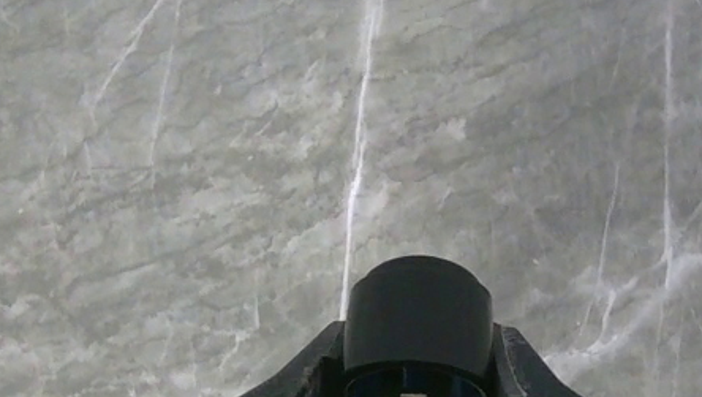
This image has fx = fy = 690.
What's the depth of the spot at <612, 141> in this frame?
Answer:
24.5 centimeters
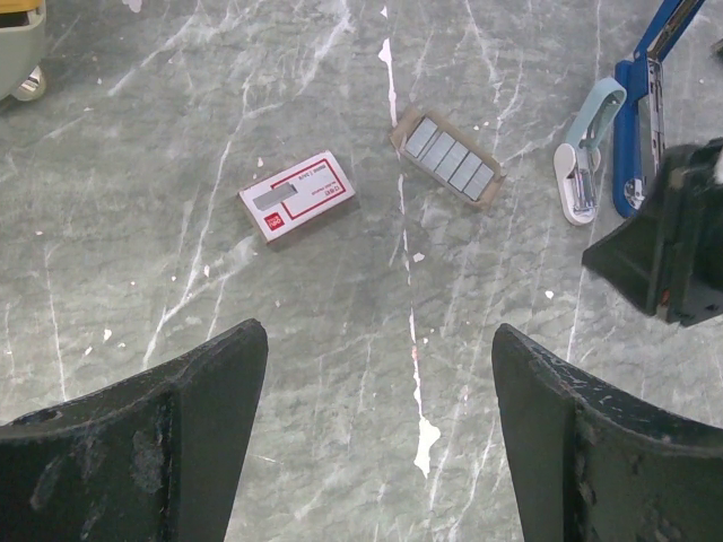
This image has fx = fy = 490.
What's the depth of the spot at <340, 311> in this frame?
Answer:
33.5 centimeters
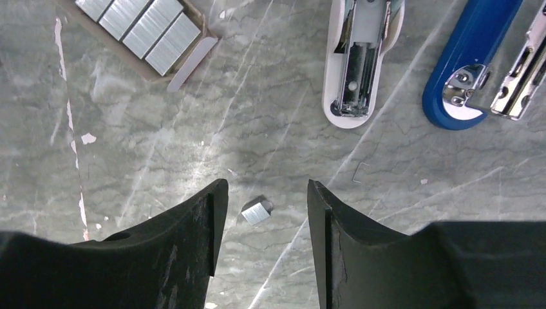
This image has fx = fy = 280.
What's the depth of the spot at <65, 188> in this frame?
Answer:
17.3 centimeters
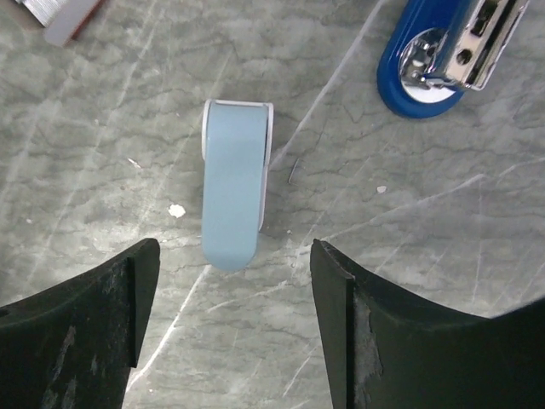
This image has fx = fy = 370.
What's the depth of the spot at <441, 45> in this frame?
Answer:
13.7 centimeters
